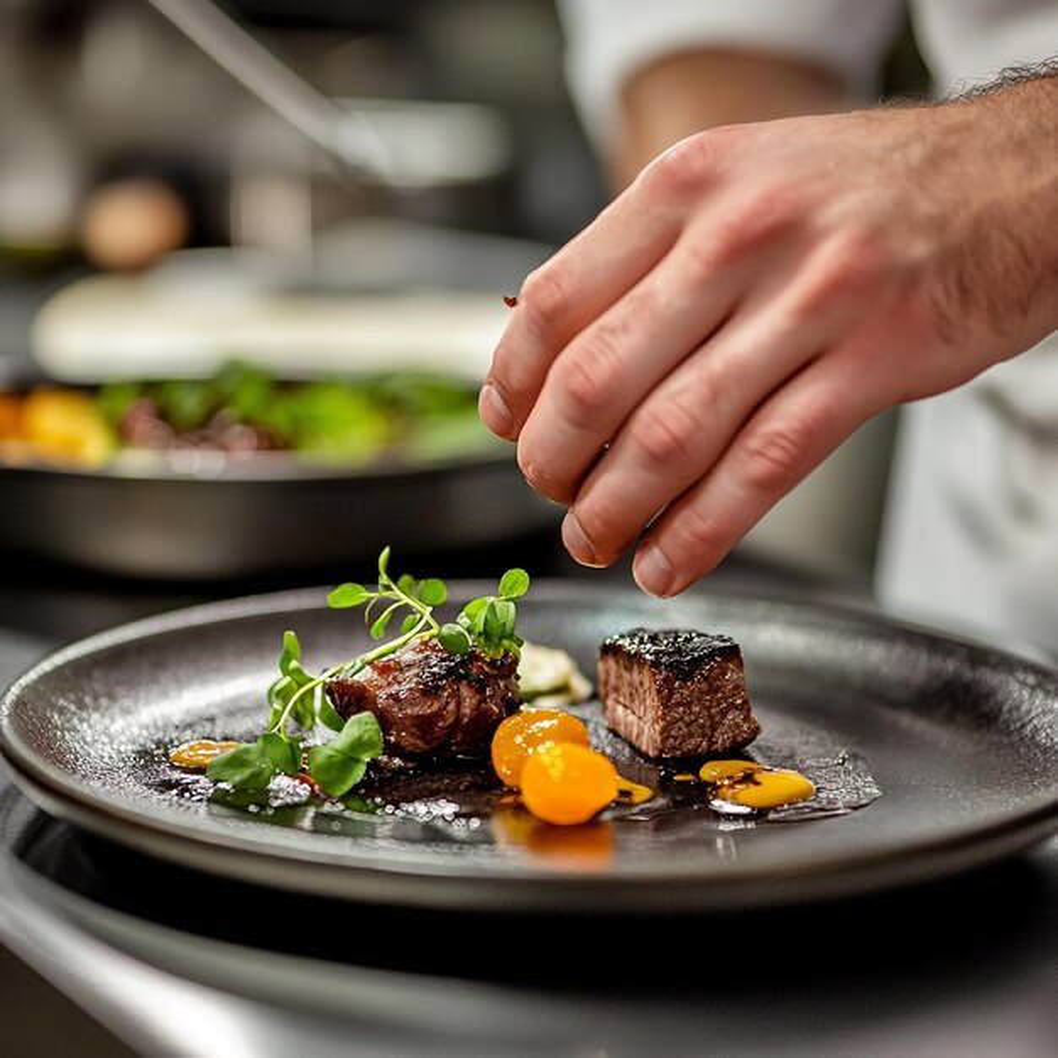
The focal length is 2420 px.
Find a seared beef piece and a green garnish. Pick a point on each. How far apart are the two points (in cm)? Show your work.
Seared beef piece: at (433, 698), depth ≈ 61.9 cm
Green garnish: at (362, 727), depth ≈ 59.0 cm
Gap across the image ≈ 1.7 cm
Depth gap = 61.9 - 59.0 = 2.9 cm
Total distance = sqrt(gap across the image^2 + depth gap^2) = sqrt(1.7^2 + 2.9^2) = 3.4 cm
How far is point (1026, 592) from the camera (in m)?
0.915
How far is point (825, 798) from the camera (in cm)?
59.3
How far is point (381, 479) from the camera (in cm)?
85.6
